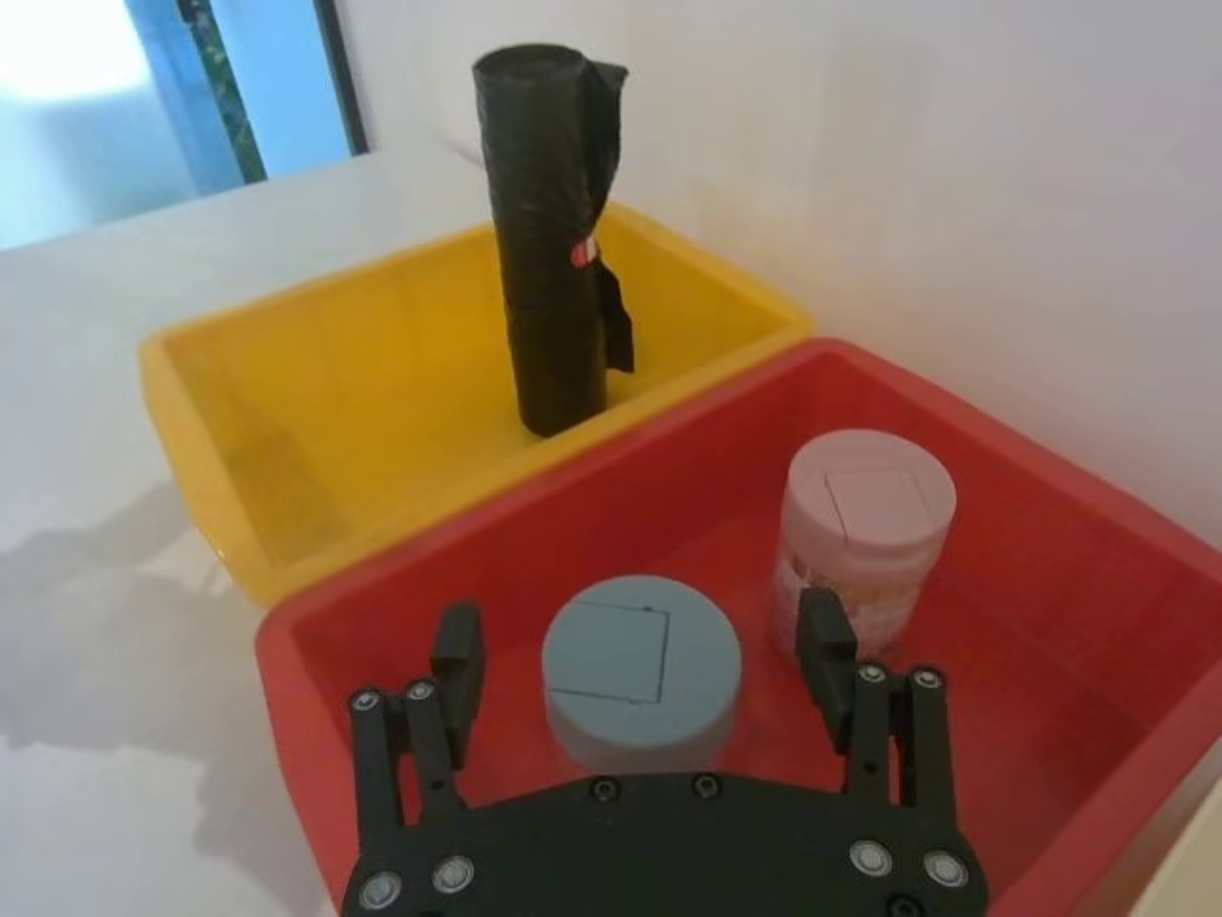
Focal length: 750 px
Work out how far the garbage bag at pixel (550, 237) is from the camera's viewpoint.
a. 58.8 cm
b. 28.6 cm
b.
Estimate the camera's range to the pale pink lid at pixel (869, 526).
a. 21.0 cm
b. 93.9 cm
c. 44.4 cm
a.
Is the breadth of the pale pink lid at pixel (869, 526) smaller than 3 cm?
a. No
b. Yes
a.
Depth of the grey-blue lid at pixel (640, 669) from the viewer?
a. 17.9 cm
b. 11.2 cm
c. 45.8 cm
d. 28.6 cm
a.
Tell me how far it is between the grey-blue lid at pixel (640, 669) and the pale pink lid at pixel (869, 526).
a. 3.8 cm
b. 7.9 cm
b.
